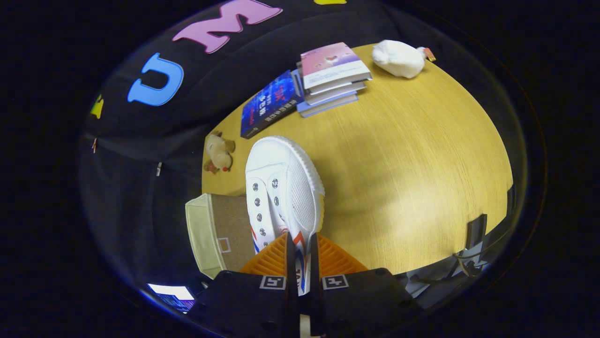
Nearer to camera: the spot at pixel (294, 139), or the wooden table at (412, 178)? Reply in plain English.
Between the spot at pixel (294, 139) and the wooden table at (412, 178), the lens is nearest to the wooden table at (412, 178).

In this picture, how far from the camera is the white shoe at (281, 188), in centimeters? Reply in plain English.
The range from the camera to the white shoe at (281, 188) is 13.9cm.

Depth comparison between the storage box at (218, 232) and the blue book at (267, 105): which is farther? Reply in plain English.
Ranking the storage box at (218, 232) and the blue book at (267, 105) by depth, the farther comes out as the blue book.

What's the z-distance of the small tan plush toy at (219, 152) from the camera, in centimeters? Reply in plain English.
In camera coordinates, the small tan plush toy at (219, 152) has a depth of 53.6cm.

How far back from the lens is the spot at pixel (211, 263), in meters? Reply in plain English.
The camera is separated from the spot at pixel (211, 263) by 0.361m.

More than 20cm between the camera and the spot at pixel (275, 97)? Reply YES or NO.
YES

